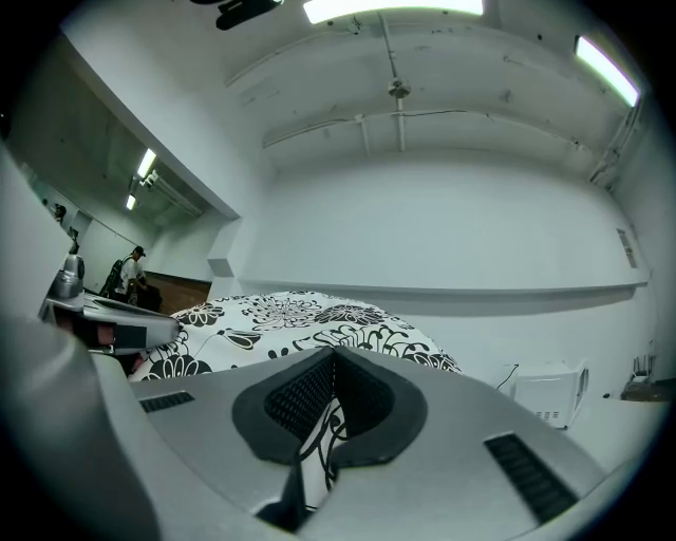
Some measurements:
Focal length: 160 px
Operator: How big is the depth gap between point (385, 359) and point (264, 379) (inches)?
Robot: Approximately 1 in.
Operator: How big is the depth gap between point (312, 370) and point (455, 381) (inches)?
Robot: Approximately 1 in.
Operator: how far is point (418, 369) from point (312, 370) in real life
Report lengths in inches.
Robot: Approximately 2 in.
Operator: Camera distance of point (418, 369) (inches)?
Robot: Approximately 3 in.
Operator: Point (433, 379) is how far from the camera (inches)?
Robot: Approximately 2 in.
